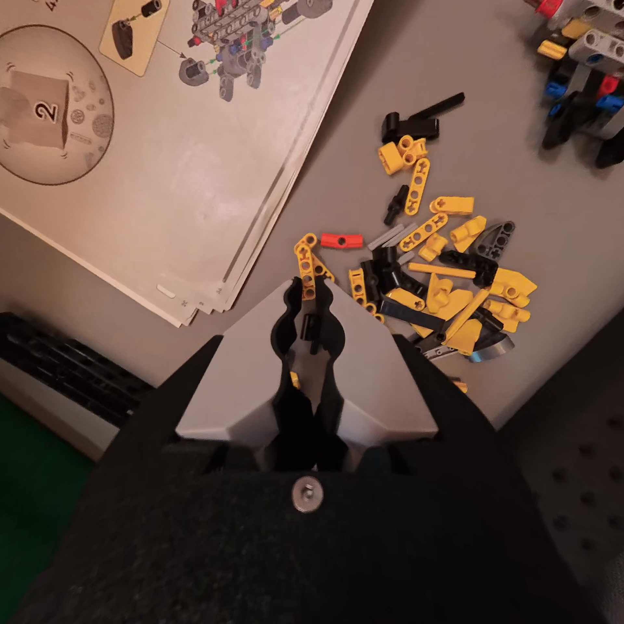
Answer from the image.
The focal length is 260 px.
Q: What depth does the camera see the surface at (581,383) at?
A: 15.2cm
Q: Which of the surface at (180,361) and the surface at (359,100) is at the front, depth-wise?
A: The surface at (359,100)
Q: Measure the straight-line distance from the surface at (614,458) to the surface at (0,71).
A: 41.4cm
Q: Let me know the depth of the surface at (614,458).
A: 14.9cm
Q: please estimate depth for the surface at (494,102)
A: 14.7cm
